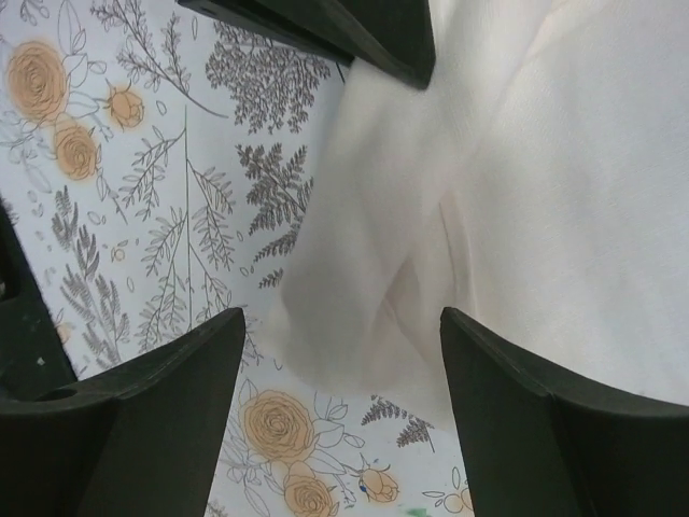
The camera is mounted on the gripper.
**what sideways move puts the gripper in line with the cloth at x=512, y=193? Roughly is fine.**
3 in to the right

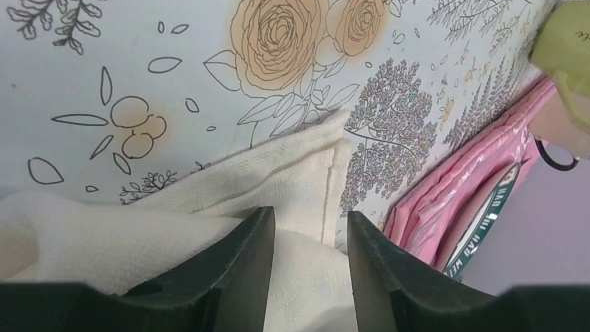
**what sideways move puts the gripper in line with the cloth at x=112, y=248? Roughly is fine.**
2 in to the left

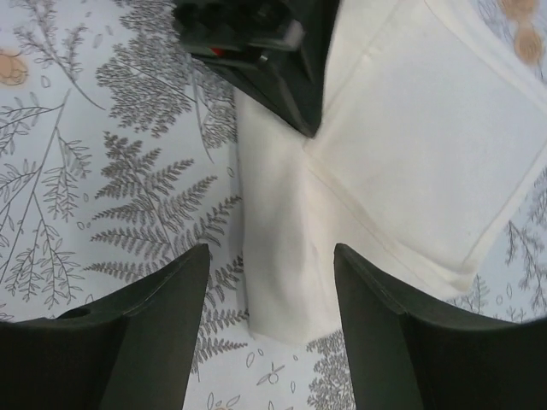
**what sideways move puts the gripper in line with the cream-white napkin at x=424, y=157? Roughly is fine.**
4 in to the right

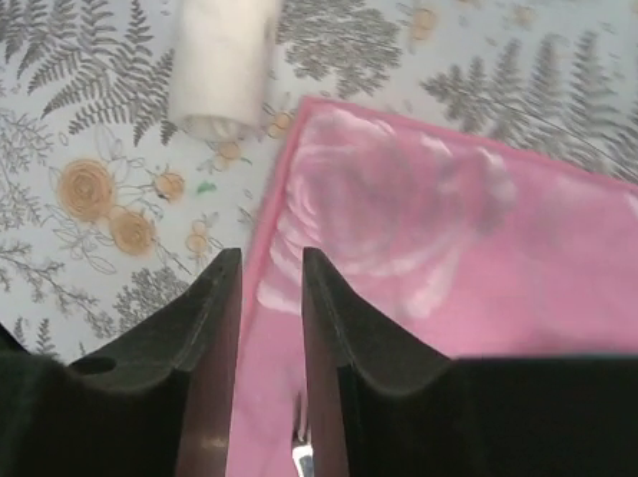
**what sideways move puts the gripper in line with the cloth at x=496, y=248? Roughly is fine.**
5 in to the right

